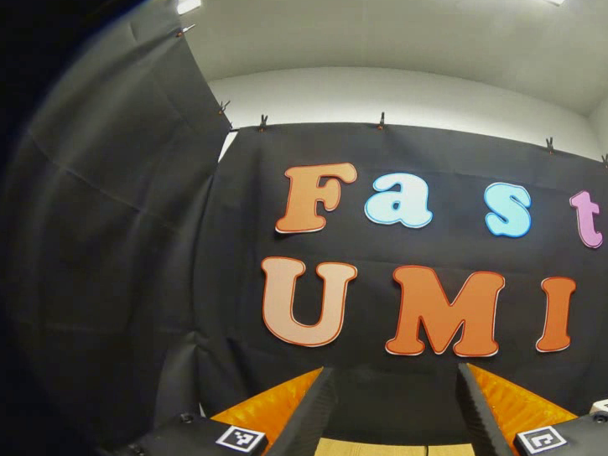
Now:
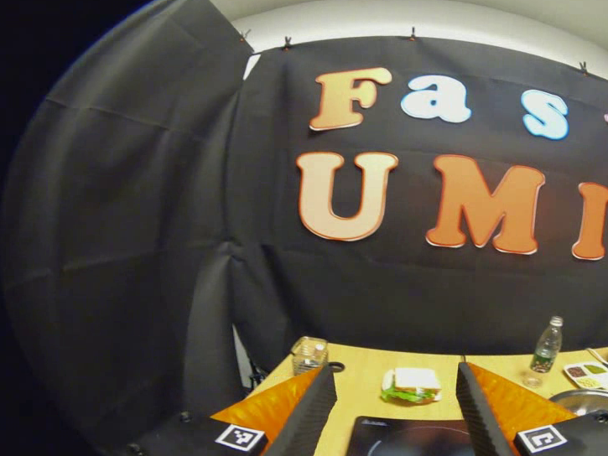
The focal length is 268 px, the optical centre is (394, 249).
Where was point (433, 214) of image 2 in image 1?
[392, 324]
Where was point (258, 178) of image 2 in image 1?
[225, 272]
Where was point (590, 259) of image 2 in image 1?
[555, 350]
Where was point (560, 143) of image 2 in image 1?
[522, 240]
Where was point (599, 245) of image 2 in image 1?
[564, 335]
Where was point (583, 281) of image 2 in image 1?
[547, 370]
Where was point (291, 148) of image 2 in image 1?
[258, 247]
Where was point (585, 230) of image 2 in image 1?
[549, 325]
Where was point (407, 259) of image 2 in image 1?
[367, 363]
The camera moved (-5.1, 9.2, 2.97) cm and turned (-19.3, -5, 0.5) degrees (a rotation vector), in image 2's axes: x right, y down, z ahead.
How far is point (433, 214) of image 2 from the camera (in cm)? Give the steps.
Match in image 1: (392, 324)
Lens distortion: too large to triangulate
Estimated depth ~ 77.7 cm
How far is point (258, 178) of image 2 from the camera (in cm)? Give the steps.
Match in image 1: (225, 272)
Lens distortion: too large to triangulate
Estimated depth ~ 77.0 cm
